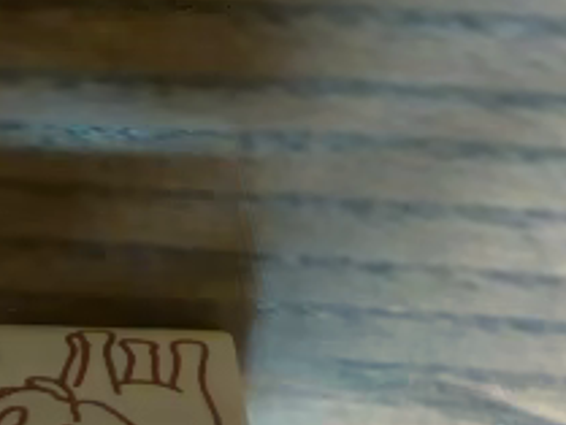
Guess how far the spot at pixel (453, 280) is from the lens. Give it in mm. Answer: The spot at pixel (453, 280) sits about 106 millimetres away.
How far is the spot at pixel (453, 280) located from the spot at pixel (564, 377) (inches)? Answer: 0.8 inches or so.
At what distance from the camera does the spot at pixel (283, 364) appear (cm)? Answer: It's roughly 10.7 centimetres from the lens.
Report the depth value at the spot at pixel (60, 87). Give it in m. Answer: Depth: 0.086 metres.
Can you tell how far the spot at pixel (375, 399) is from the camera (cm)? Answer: Roughly 11.2 centimetres.
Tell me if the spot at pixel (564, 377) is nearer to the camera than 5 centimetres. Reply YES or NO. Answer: NO
